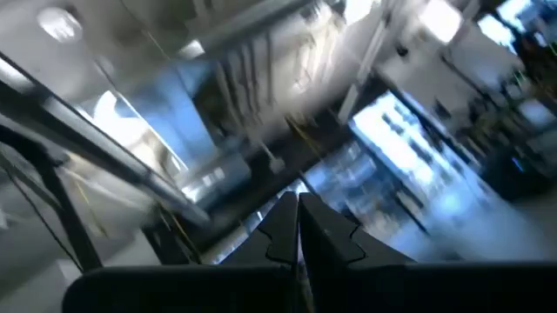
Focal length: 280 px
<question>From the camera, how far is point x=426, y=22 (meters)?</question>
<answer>3.877 meters</answer>
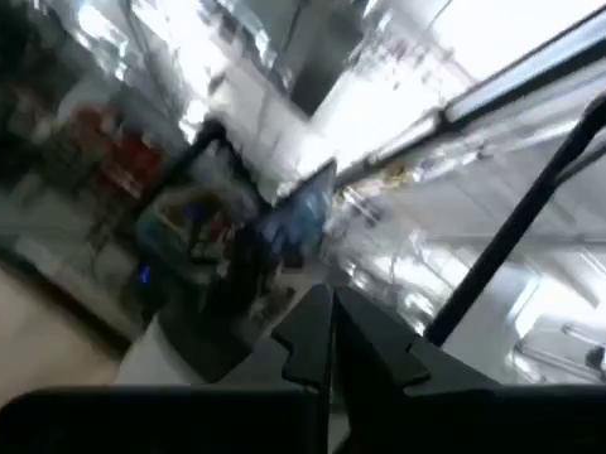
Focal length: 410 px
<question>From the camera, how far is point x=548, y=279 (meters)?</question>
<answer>3.029 meters</answer>
